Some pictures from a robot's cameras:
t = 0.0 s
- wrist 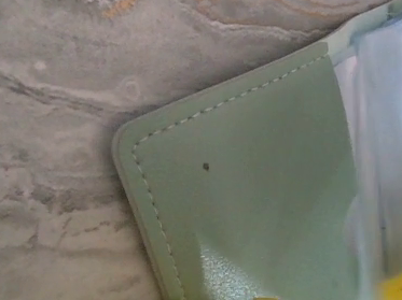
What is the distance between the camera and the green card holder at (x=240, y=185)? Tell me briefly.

Estimated at 10.0 centimeters.

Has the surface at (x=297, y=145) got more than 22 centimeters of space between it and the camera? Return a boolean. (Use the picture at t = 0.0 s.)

False

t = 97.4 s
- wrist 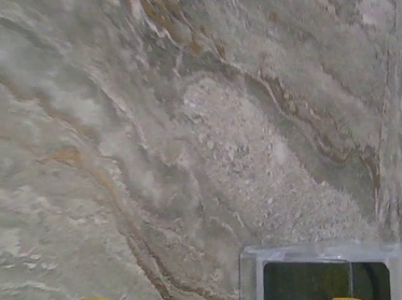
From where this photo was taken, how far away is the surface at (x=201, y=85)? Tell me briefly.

Roughly 19.3 centimeters from the viewpoint.

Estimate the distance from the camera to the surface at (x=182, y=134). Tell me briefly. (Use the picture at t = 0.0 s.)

8.9 centimeters.

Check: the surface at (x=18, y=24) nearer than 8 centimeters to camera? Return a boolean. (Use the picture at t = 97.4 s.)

False

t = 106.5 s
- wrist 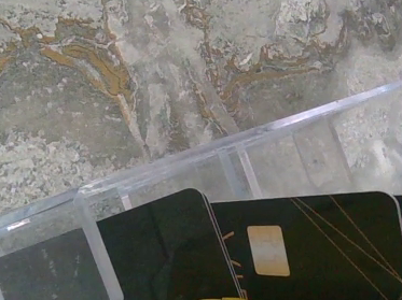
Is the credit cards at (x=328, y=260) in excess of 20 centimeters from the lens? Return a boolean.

False

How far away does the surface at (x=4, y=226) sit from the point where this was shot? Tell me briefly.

11.5 centimeters, roughly.

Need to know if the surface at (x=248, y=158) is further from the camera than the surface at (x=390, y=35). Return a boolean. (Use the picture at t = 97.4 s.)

False

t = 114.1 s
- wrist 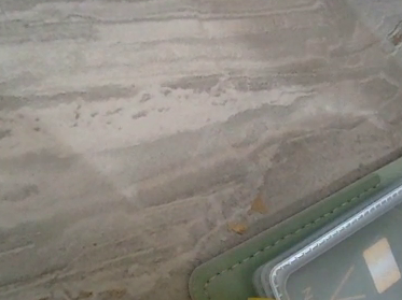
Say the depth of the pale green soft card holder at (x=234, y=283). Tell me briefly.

Looks like 9.5 centimeters.

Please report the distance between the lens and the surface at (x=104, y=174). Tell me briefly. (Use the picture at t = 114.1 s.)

About 9.1 centimeters from the camera.

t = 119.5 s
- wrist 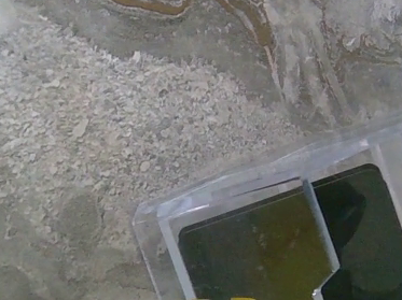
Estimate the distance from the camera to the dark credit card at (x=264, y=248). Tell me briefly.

Estimated at 10.5 centimeters.

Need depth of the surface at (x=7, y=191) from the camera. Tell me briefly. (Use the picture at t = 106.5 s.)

11.8 centimeters, roughly.

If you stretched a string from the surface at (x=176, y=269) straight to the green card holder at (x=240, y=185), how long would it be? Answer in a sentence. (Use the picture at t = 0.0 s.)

I'd say 2.5 centimeters.

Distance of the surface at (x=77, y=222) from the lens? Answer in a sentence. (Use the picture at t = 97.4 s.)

I'd say 14.8 centimeters.

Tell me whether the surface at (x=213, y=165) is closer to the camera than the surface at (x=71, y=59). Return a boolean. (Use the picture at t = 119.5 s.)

False

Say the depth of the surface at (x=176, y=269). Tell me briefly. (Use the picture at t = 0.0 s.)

Around 9.0 centimeters.

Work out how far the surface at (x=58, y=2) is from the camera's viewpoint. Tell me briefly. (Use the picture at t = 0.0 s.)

Close to 7.0 centimeters.

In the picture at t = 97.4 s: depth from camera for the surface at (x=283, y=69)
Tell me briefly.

Approximately 23.2 centimeters.

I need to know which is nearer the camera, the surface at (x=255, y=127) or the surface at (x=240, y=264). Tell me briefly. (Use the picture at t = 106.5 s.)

The surface at (x=240, y=264), it seems.

